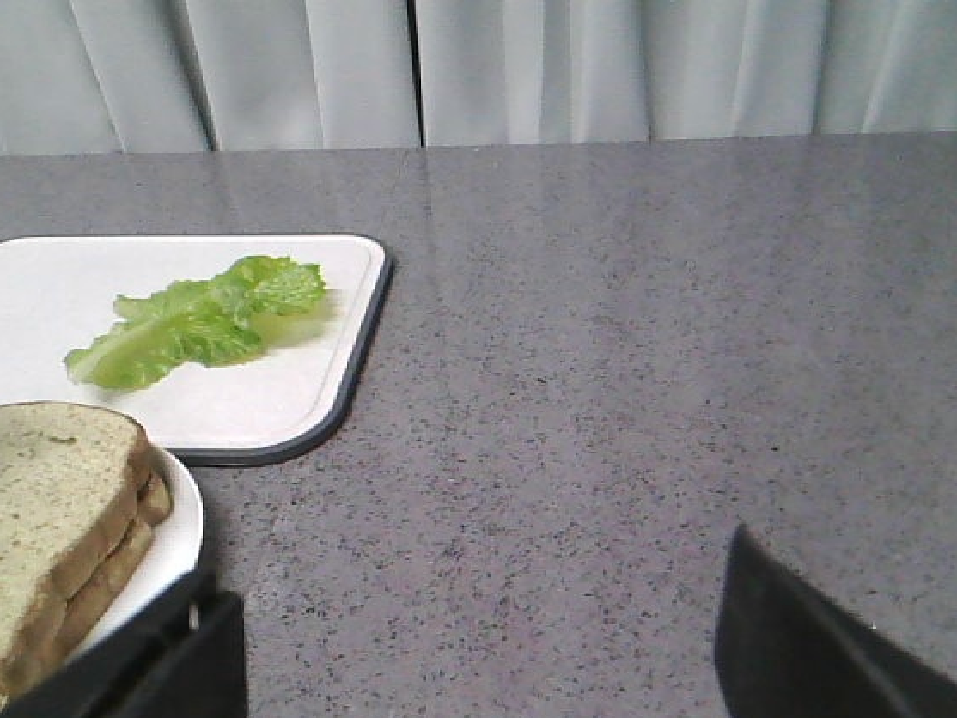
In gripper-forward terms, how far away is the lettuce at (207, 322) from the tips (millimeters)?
381 millimeters or so.
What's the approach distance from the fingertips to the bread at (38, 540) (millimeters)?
About 194 millimeters, forward only.
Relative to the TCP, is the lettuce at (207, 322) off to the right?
no
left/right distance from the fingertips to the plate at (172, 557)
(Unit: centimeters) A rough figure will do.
Estimate: 13 centimeters to the left.
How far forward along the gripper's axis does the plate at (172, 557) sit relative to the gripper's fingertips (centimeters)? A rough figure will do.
About 22 centimeters.
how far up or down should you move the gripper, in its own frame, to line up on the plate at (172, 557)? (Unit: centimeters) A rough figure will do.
The gripper's vertical error to the plate at (172, 557), expressed in its own frame, is 12 centimeters down.
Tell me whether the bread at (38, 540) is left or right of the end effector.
My answer: left.
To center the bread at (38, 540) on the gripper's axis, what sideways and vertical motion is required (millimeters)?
To center the bread at (38, 540) on the tool axis, the gripper moves 169 millimeters to the left and 101 millimeters down.
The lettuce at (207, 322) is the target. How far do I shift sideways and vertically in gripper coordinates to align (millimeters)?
Move the gripper 153 millimeters to the left and 65 millimeters down.
